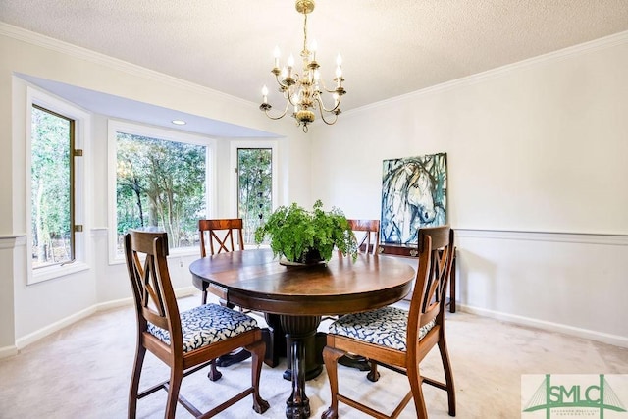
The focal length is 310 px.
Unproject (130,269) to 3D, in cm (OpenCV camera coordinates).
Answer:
(-94, 30, 155)

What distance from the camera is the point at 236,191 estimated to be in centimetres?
454

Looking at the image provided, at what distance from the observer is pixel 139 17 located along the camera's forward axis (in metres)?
2.22

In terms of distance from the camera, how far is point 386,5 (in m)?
2.09

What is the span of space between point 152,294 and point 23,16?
7.77 ft

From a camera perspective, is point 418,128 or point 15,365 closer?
point 15,365

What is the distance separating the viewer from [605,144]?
254 centimetres

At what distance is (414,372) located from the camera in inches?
53.9

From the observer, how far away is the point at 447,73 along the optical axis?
10.3 ft

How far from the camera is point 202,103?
350cm

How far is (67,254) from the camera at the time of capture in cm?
316

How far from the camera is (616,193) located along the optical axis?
8.20 ft

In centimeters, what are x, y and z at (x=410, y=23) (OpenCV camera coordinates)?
(72, -139, 228)

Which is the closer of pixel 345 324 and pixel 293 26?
pixel 345 324

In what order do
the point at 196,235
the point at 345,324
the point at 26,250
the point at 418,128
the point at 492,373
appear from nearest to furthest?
1. the point at 345,324
2. the point at 492,373
3. the point at 26,250
4. the point at 418,128
5. the point at 196,235

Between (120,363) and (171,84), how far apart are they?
2643mm

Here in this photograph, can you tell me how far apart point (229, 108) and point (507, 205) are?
3287 millimetres

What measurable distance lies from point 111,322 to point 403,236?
10.7ft

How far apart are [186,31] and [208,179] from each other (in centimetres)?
229

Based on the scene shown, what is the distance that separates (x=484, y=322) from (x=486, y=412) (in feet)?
4.86

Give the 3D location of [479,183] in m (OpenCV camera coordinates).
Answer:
(1.74, -0.27, 3.21)

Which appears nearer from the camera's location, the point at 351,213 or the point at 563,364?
the point at 563,364

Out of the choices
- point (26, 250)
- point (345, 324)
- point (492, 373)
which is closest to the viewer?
point (345, 324)
